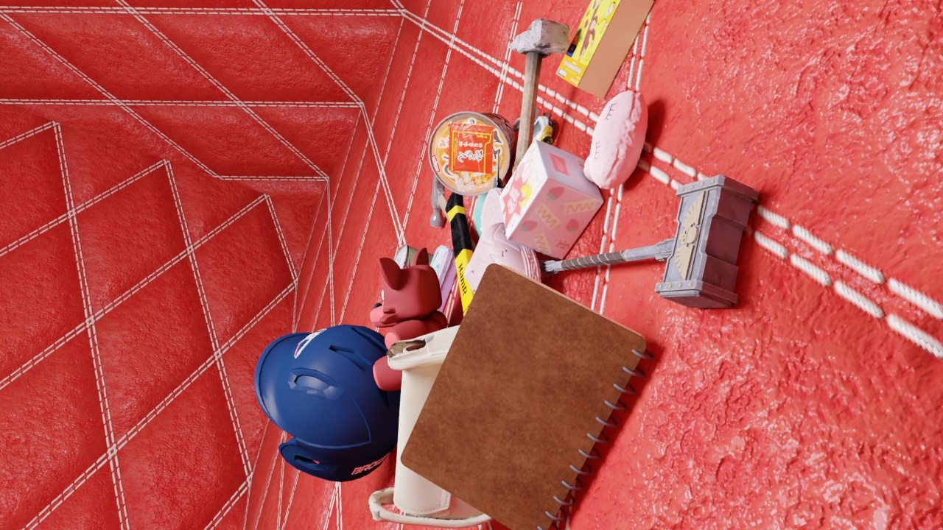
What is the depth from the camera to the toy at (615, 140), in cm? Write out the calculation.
Opposite edges: (632, 90), (602, 189)
True size parallel to the image plane: about 11.3 cm
Apparent size = sqrt((632 - 602)^2 + (189 - 90)^2) = 103 px
Focal length: about 680 px
Depth = focal length * true size / apparent size = 680 * 11.3 / 103 = 74.6 cm
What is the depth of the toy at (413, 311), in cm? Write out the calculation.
Opposite edges: (388, 257), (397, 390)
True size parallel to the image plane: about 20.2 cm
Apparent size = sqrt((397 - 388)^2 + (390 - 257)^2) = 133 px
Depth = focal length * true size / apparent size = 680 * 20.2 / 133 = 103.3 cm
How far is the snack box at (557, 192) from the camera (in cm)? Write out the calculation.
Opposite edges: (577, 156), (524, 245)
True size parallel to the image plane: about 12.4 cm
Apparent size = sqrt((577 - 524)^2 + (245 - 156)^2) = 104 px
Depth = focal length * true size / apparent size = 680 * 12.4 / 104 = 81.1 cm
